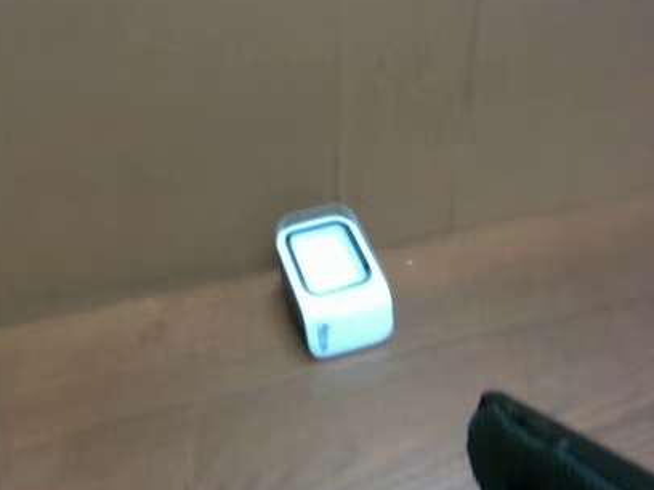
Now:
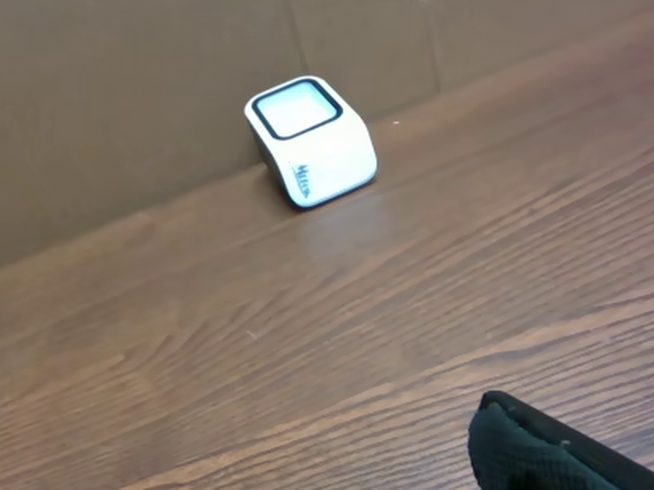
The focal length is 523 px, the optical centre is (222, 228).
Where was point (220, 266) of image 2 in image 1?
[235, 410]
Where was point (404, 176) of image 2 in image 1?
[415, 344]
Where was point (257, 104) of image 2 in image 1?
[289, 239]
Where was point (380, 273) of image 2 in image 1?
[388, 472]
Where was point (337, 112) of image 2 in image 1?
[366, 275]
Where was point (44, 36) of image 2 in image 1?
[87, 129]
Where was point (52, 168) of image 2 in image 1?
[69, 244]
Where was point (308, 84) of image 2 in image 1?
[340, 227]
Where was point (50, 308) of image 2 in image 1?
[60, 409]
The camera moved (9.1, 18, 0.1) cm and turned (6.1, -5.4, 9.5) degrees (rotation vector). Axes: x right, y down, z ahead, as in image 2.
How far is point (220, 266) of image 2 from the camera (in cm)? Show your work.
In image 1: (235, 410)
Lens distortion: small
Without the rotation = (235, 410) rotated by (-6.1, 5.4, -9.5) degrees = (322, 468)
Shift in y = 468 - 266 = 202 px
Pixels from centre = 468 - 228 = 240 px
Depth = (focal length * move down - pixels from centre * move ahead) / shift = (523 * 18 - 240 * 0.1) / 202 = (9414 - 24) / 202 = 9390 / 202 = 46.5 cm
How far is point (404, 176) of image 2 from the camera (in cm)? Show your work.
In image 1: (415, 344)
Lens distortion: small
Without the rotation = (415, 344) rotated by (-6.1, 5.4, -9.5) degrees = (502, 370)
Shift in y = 370 - 176 = 194 px
Pixels from centre = 370 - 228 = 142 px
Depth = (focal length * move down - pixels from centre * move ahead) / shift = (523 * 18 - 142 * 0.1) / 194 = (9414 - 14.2) / 194 = 9399.8 / 194 = 48.5 cm
